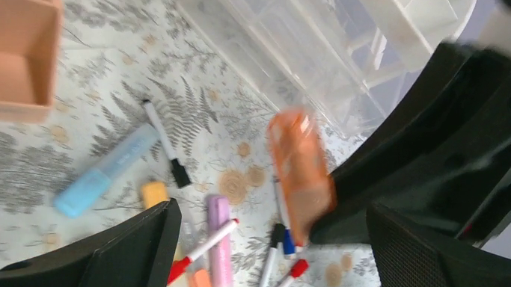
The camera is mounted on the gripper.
[request] Counting pixel columns from the left edge, does the orange highlighter at column 297, row 152 sit in a lower-numbered column than the blue highlighter at column 77, row 198?
[reply] no
[request] Reading the picture as a north-up map, is the blue highlighter at column 77, row 198 further south than the orange highlighter at column 297, row 152?
[reply] yes
[request] With the least rotation, the arm should get the blue highlighter at column 77, row 198 off the edge of the image. Should the camera yaw left or right?
[reply] right
